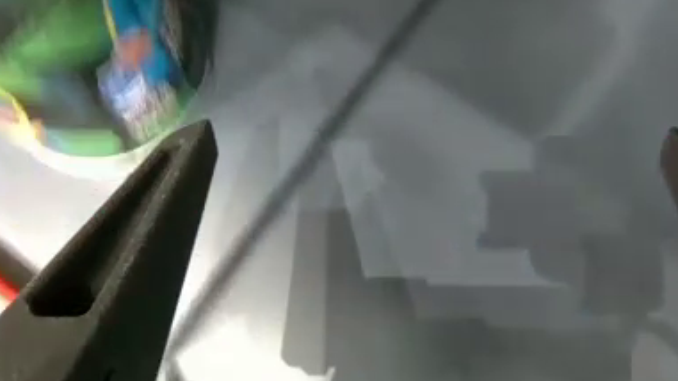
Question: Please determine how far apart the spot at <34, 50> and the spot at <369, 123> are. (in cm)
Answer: 10.2 centimeters

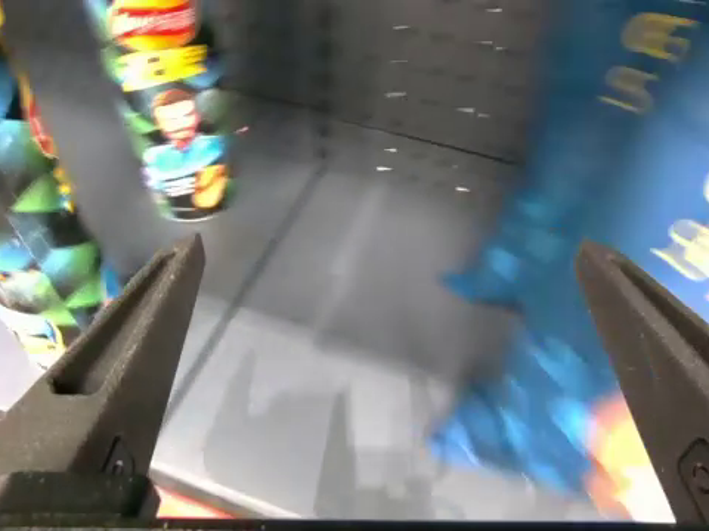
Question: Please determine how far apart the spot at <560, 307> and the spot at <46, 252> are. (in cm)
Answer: 23.9 centimeters

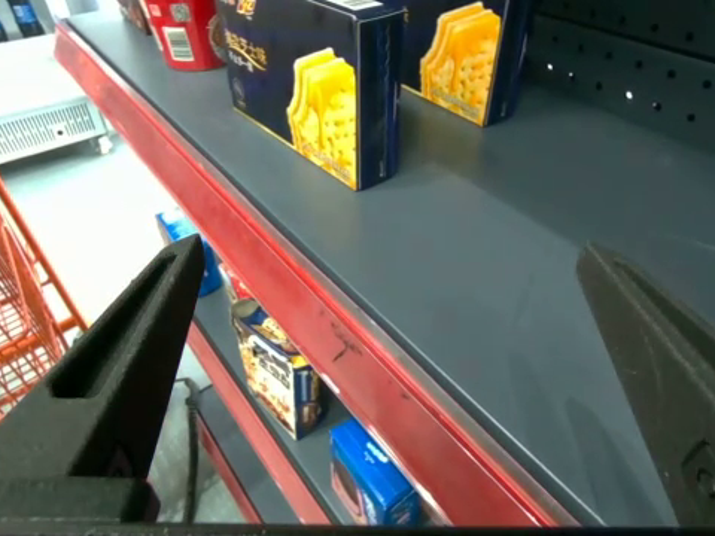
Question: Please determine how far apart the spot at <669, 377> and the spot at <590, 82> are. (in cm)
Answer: 39.3 centimeters

